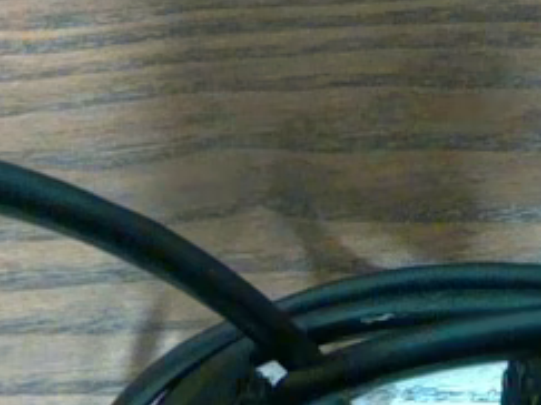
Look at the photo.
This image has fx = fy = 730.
How far do you reckon the spot at pixel 114,261 is from the spot at pixel 43,341?
A: 2 centimeters
B: 4 centimeters
C: 1 centimeter
D: 6 centimeters
-> A
How far do you reckon the spot at pixel 96,343 is from the spot at pixel 464,221?
A: 12 centimeters
B: 2 centimeters
C: 4 centimeters
D: 7 centimeters
-> D
How far do you reckon the spot at pixel 110,350 is from the spot at pixel 499,205?
A: 5 centimeters
B: 12 centimeters
C: 8 centimeters
D: 3 centimeters
-> C
If I'm looking through this camera, how far away is the spot at pixel 174,401?
A: 20 centimeters
B: 14 centimeters
C: 6 centimeters
D: 9 centimeters
-> B
Estimate the distance from the camera to the spot at pixel 96,343.
A: 14 centimeters
B: 30 centimeters
C: 62 centimeters
-> A
Could you estimate how far the spot at pixel 114,261 is from the camera?
A: 6 centimeters
B: 9 centimeters
C: 14 centimeters
-> C
